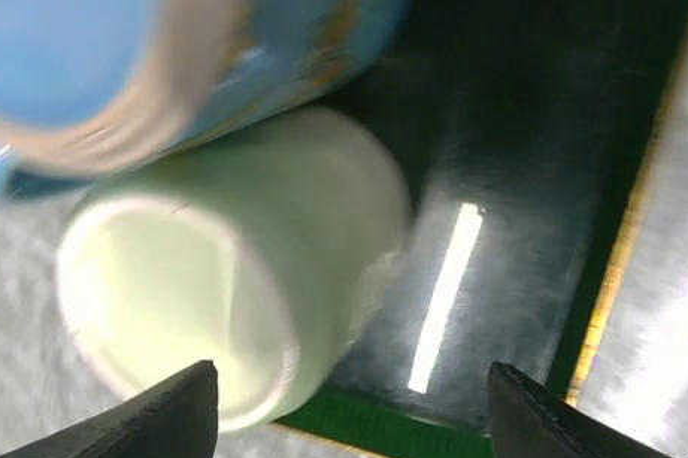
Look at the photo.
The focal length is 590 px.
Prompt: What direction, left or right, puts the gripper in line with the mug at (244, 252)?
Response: left

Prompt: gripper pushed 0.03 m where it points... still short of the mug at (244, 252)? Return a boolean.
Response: false

